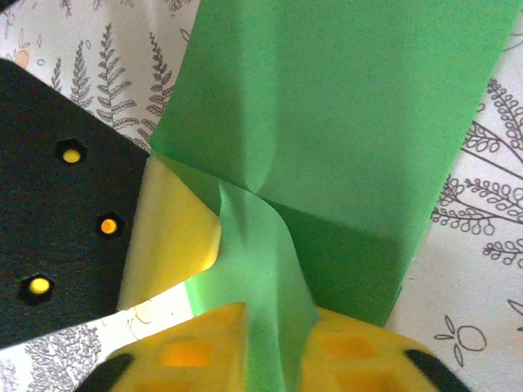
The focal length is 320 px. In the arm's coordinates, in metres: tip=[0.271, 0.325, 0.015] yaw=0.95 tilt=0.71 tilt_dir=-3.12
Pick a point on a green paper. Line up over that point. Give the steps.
Green paper: pixel (255, 271)
Spot straight below the gripper: (270, 316)
Error right in the image ≈ -0.004 m
Error up in the image ≈ 0.013 m
Image right, in the arm's axes = (cos(yaw), sin(yaw)) = (cos(0.95), sin(0.95)) = (0.582, 0.813)
Image up, in the arm's axes = (-sin(yaw), cos(yaw)) = (-0.813, 0.582)
Move = error right × image right + error up × image up = -0.004 × (0.582, 0.813) + 0.013 × (-0.813, 0.582) = (-0.013, 0.004) m
Target = tip + move = (0.271, 0.325) + (-0.013, 0.004) = (0.258, 0.329) m
Length of the move = √((-0.013)² + 0.004²) = 0.014 m
Already lined up (within 0.02 m)? 0.014 < 0.02, so yes
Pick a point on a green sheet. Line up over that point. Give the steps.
Green sheet: pixel (333, 108)
Spot straight below the gripper: (270, 316)
Error right in the image ≈ 0.021 m
Error up in the image ≈ 0.060 m
Image right, in the arm's axes = (cos(yaw), sin(yaw)) = (cos(0.95), sin(0.95)) = (0.582, 0.813)
Image up, in the arm's axes = (-sin(yaw), cos(yaw)) = (-0.813, 0.582)
Move = error right × image right + error up × image up = 0.021 × (0.582, 0.813) + 0.060 × (-0.813, 0.582) = (-0.037, 0.052) m
Target = tip + move = (0.271, 0.325) + (-0.037, 0.052) = (0.234, 0.377) m
Length of the move = √((-0.037)² + 0.052²) = 0.064 m
Already lined up (within 0.02 m)? 0.064 ≥ 0.02, so no
